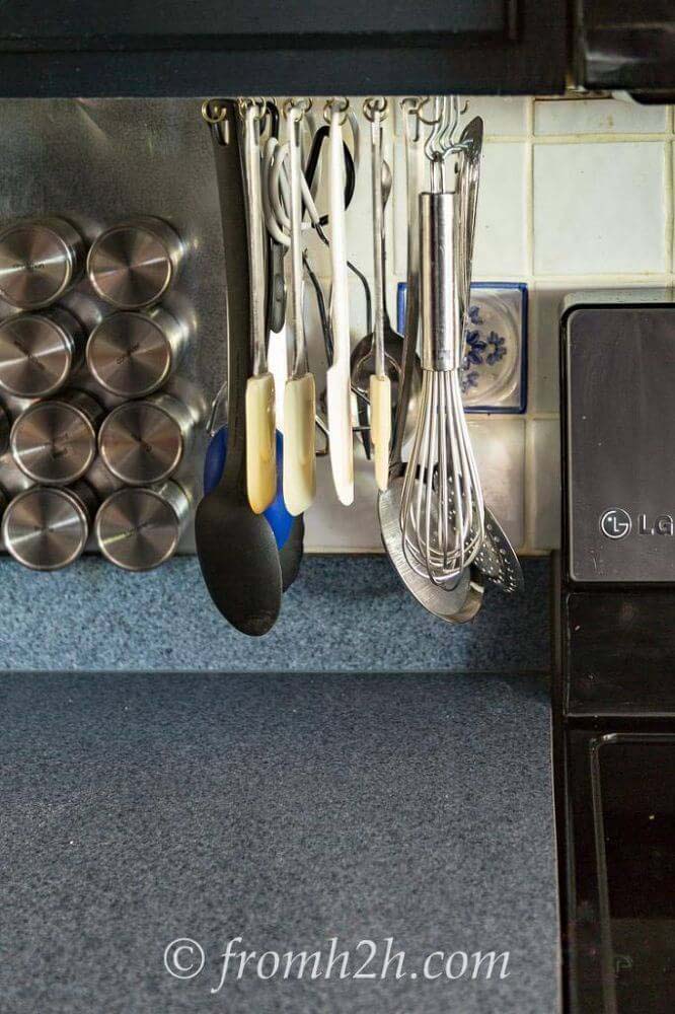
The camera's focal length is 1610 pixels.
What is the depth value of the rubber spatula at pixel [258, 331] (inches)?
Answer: 43.1
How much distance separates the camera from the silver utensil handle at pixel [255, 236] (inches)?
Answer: 42.7
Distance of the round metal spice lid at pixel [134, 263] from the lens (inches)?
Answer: 46.5
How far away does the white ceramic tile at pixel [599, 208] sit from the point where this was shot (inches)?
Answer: 46.7
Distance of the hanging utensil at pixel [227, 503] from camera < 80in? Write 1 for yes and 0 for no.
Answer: 1
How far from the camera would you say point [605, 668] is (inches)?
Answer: 45.1
